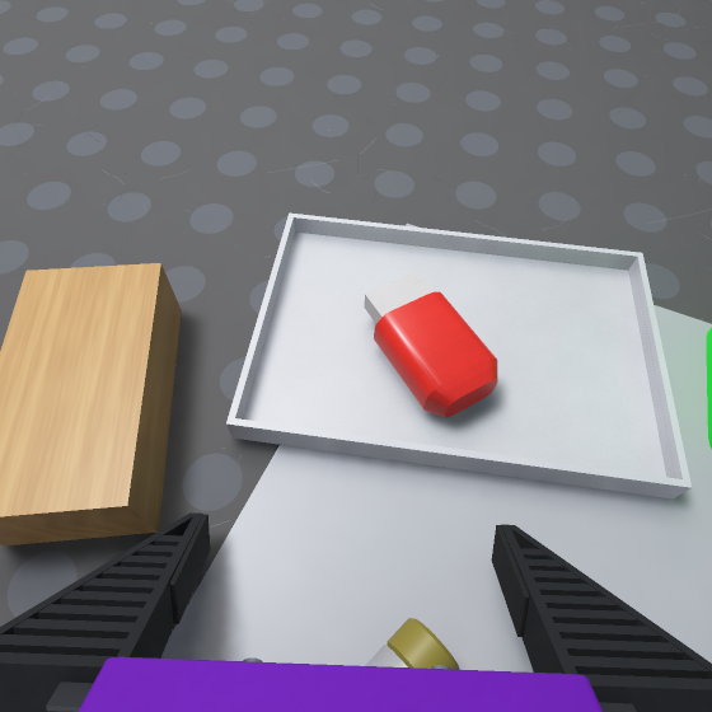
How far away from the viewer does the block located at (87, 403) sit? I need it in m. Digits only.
0.16
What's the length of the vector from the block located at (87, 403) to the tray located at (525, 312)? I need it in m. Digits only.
0.16
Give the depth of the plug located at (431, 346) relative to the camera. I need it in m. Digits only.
0.18
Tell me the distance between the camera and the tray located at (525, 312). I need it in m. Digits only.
0.21
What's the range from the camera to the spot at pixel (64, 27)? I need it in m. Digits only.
0.32
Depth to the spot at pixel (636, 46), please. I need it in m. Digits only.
0.33
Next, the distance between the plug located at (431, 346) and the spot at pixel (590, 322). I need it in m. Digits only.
0.07
